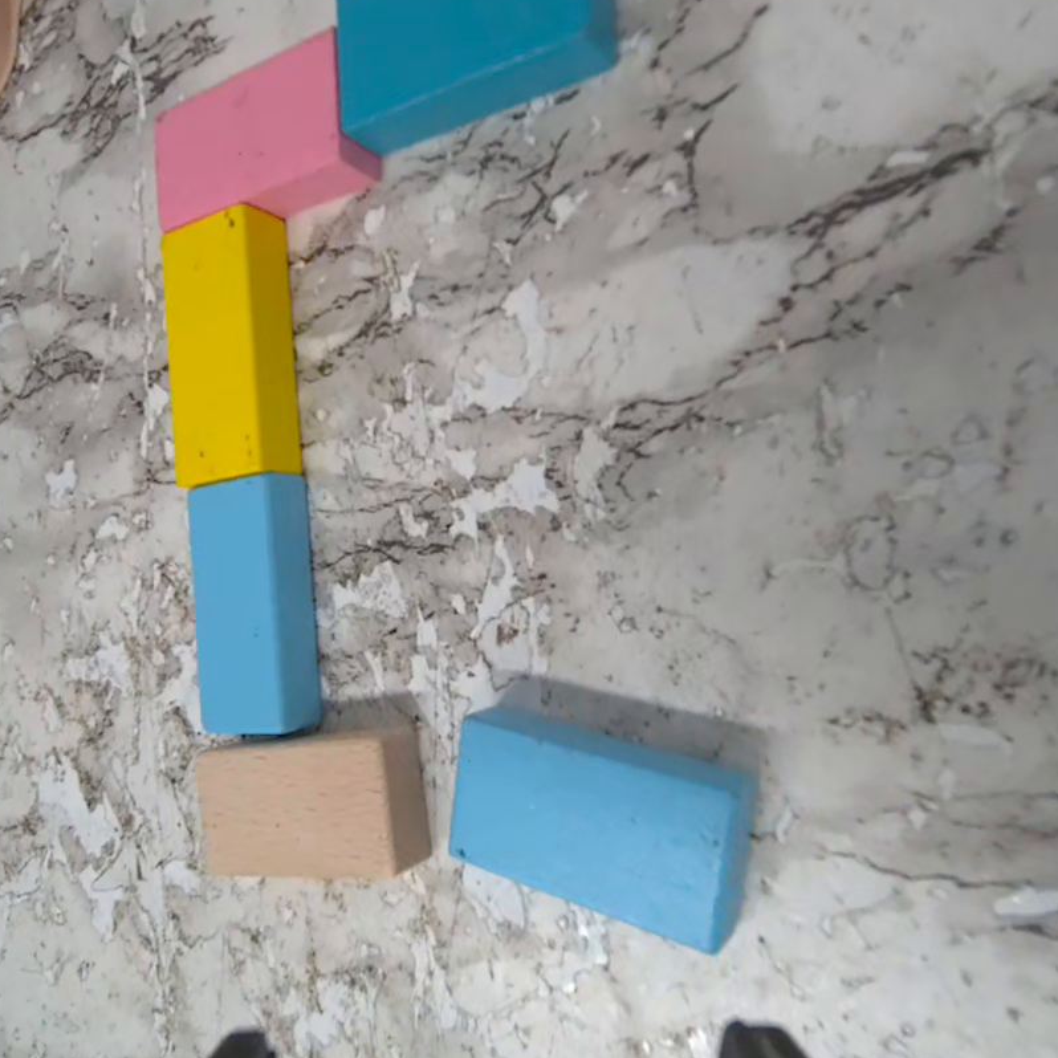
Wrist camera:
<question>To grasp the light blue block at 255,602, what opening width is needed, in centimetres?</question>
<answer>3.0 cm</answer>
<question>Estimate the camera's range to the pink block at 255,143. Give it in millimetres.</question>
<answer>209 mm</answer>
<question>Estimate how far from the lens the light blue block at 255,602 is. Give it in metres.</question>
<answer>0.213 m</answer>
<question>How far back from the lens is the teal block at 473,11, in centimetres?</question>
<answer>17.8 cm</answer>
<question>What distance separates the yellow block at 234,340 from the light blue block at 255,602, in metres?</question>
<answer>0.059 m</answer>
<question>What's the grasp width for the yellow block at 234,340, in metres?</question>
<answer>0.032 m</answer>
